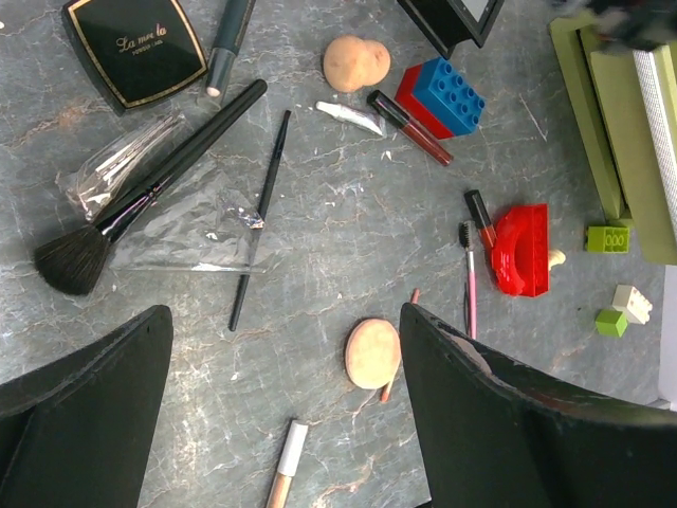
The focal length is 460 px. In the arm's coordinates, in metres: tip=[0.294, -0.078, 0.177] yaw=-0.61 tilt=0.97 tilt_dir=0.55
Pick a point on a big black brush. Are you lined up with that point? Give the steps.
Big black brush: pixel (69, 259)
Spot straight below the gripper: (155, 279)
Gap right in the picture ≈ -0.052 m
Gap up in the picture ≈ 0.014 m
Picture right, in the arm's axes = (cos(yaw), sin(yaw)) = (cos(-0.61), sin(-0.61)) = (0.820, -0.573)
Picture up, in the arm's axes = (-sin(yaw), cos(yaw)) = (0.573, 0.820)
Move = gap right · picture right + gap up · picture up = -0.052 · (0.820, -0.573) + 0.014 · (0.573, 0.820) = (-0.035, 0.041) m
New position = tip + move = (0.294, -0.078) + (-0.035, 0.041) = (0.259, -0.037) m
Length of the move = √((-0.035)² + 0.041²) = 0.054 m
Lined up (within 0.02 m)? 0.054 ≥ 0.02, so no
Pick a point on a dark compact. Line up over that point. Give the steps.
Dark compact: pixel (134, 39)
Spot straight below the gripper: (155, 279)
Gap right in the picture ≈ -0.017 m
Gap up in the picture ≈ 0.139 m
Picture right, in the arm's axes = (cos(yaw), sin(yaw)) = (cos(-0.61), sin(-0.61)) = (0.820, -0.573)
Picture up, in the arm's axes = (-sin(yaw), cos(yaw)) = (0.573, 0.820)
Move = gap right · picture right + gap up · picture up = -0.017 · (0.820, -0.573) + 0.139 · (0.573, 0.820) = (0.066, 0.124) m
New position = tip + move = (0.294, -0.078) + (0.066, 0.124) = (0.360, 0.046) m
Length of the move = √(0.066² + 0.124²) = 0.140 m
Already lined up (within 0.02 m)? 0.140 ≥ 0.02, so no
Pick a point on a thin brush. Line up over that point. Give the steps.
Thin brush: pixel (468, 224)
Spot straight below the gripper: (155, 279)
Gap right in the picture ≈ 0.301 m
Gap up in the picture ≈ 0.039 m
Picture right, in the arm's axes = (cos(yaw), sin(yaw)) = (cos(-0.61), sin(-0.61)) = (0.820, -0.573)
Picture up, in the arm's axes = (-sin(yaw), cos(yaw)) = (0.573, 0.820)
Move = gap right · picture right + gap up · picture up = 0.301 · (0.820, -0.573) + 0.039 · (0.573, 0.820) = (0.269, -0.140) m
New position = tip + move = (0.294, -0.078) + (0.269, -0.140) = (0.563, -0.218) m
Length of the move = √(0.269² + (-0.140)²) = 0.303 m
Already lined up (within 0.02 m)? 0.303 ≥ 0.02, so no
